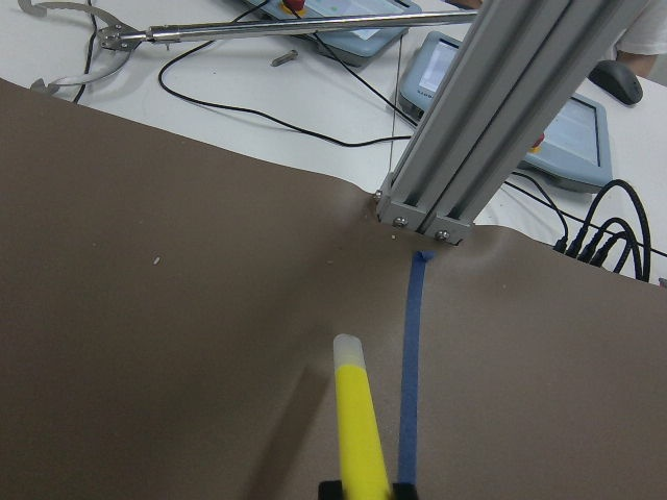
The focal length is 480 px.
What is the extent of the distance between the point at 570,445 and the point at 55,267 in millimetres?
312

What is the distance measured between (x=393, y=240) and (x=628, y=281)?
208 mm

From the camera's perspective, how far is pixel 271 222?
0.32m

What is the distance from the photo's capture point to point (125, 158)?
32.2 cm

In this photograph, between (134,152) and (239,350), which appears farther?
(134,152)

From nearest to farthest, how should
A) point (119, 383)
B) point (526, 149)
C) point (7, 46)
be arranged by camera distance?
1. point (119, 383)
2. point (526, 149)
3. point (7, 46)

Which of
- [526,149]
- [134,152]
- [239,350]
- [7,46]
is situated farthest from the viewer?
[7,46]

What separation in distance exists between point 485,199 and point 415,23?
0.46m

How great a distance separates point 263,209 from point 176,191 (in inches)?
2.26

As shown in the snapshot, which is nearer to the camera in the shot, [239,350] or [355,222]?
[239,350]

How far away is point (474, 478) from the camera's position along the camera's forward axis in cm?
25.8

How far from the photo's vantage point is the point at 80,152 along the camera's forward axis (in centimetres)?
31.5

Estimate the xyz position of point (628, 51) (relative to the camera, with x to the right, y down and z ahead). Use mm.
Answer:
(685, -465, 1115)

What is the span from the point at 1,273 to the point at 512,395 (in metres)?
0.30

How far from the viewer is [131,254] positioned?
0.28 meters

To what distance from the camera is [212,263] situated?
29.2 cm

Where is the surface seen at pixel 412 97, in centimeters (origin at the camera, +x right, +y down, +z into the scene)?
(10.1, -19.8, 61.9)

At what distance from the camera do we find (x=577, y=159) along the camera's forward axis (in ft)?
2.08

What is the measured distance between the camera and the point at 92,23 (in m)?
0.57

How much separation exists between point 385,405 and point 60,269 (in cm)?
19.3

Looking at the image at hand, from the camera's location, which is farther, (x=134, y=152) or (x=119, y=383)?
(x=134, y=152)

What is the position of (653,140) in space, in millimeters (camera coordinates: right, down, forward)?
(539, -188, 811)

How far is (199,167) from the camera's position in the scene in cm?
33.6
